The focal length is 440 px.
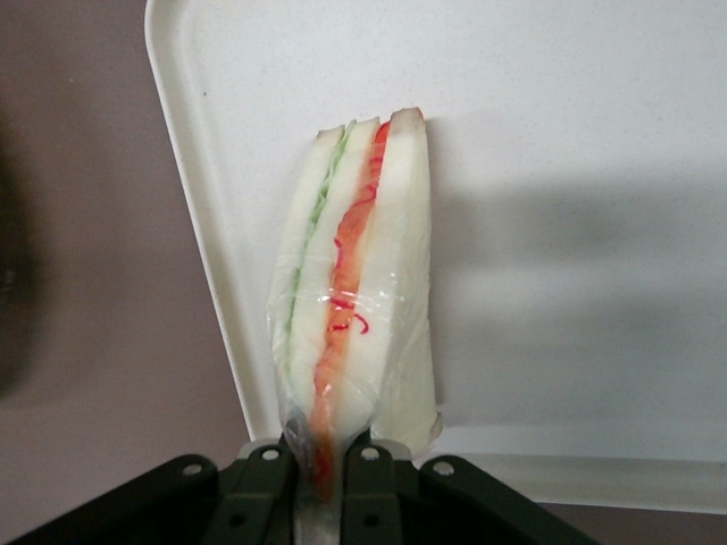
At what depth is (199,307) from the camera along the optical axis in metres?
0.246

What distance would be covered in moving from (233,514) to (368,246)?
8.4cm

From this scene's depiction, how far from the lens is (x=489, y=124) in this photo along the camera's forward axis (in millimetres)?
179

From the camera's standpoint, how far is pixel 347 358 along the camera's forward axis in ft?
0.426

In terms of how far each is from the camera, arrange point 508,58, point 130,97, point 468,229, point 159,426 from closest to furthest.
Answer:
point 508,58 → point 468,229 → point 130,97 → point 159,426

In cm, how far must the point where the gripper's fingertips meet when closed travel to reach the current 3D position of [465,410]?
8.7

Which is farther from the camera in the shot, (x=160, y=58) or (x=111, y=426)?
(x=111, y=426)

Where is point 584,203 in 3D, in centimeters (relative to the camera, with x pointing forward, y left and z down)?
(18.0, -8.9, -3.1)

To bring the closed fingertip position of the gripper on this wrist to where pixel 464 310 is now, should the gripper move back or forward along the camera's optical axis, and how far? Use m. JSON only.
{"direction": "forward", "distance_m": 0.042}

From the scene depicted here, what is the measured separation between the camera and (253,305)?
0.234 m

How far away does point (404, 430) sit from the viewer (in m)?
0.152

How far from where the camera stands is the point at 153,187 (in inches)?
9.04

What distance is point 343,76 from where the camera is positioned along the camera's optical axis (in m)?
0.187

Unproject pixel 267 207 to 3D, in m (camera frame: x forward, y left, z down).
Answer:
(0.215, 0.048, -0.035)

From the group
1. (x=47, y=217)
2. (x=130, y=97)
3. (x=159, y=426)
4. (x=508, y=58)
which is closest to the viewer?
(x=508, y=58)

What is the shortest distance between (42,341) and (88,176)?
0.404 feet

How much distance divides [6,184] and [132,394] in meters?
0.143

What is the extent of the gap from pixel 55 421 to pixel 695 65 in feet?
1.344

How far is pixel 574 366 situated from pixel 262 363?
159mm

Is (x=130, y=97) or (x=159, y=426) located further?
(x=159, y=426)

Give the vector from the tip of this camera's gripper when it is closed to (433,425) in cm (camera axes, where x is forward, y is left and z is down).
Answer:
(1.7, -3.9, 0.8)

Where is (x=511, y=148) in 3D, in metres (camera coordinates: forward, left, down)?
(0.180, -0.059, -0.053)

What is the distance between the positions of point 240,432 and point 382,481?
188 millimetres

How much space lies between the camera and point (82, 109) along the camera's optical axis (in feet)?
0.739

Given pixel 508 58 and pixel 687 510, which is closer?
pixel 508 58

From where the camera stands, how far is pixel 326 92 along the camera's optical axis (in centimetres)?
19.1

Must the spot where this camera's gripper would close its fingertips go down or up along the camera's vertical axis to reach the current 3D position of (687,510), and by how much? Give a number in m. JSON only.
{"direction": "down", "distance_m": 0.053}
